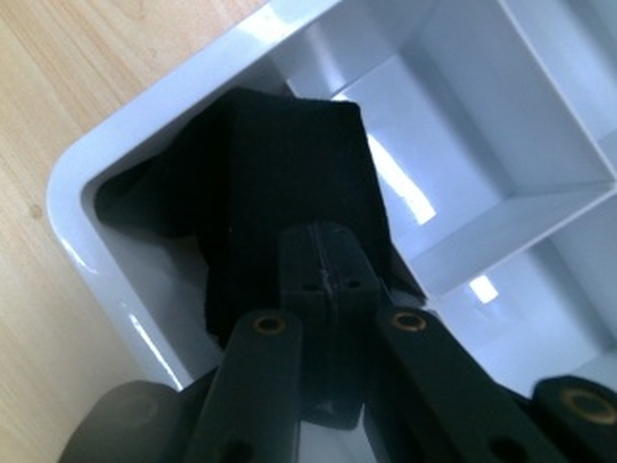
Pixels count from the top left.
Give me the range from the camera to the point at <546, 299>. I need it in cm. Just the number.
17.5
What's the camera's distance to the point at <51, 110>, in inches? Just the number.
6.7
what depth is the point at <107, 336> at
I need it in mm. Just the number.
177
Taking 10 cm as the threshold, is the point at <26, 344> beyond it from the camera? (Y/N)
Y.
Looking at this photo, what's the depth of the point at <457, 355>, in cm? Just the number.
6.4
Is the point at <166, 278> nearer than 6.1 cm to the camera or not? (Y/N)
N.
